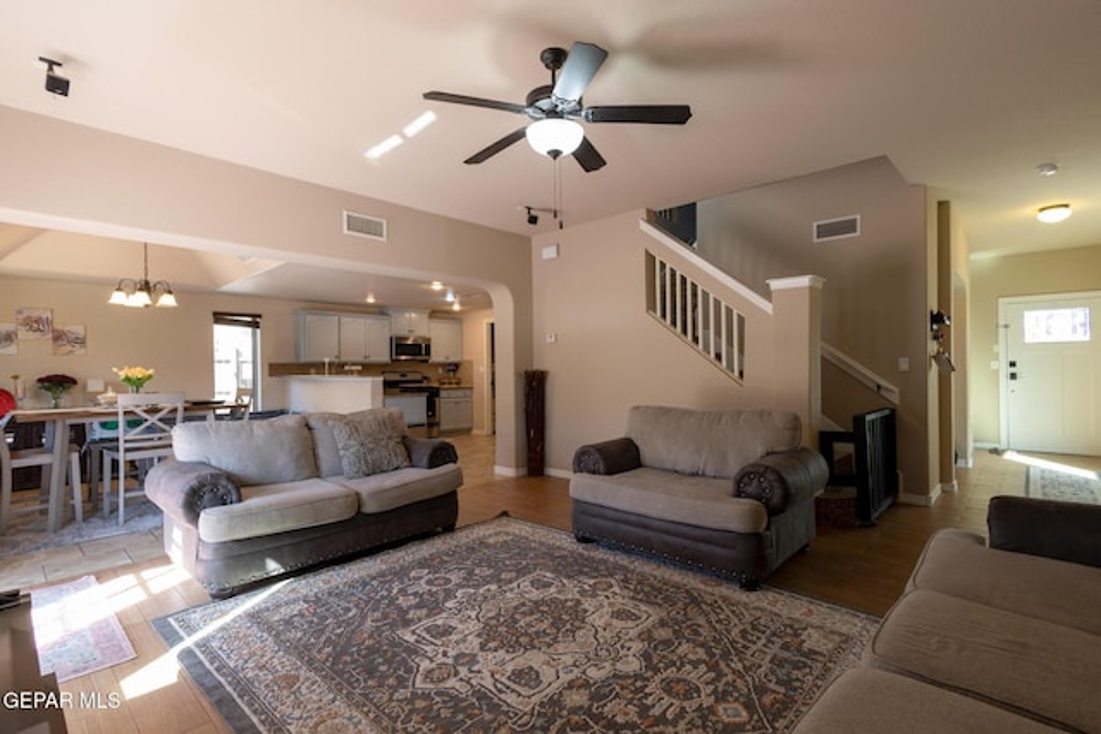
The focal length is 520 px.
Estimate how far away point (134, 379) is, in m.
4.953
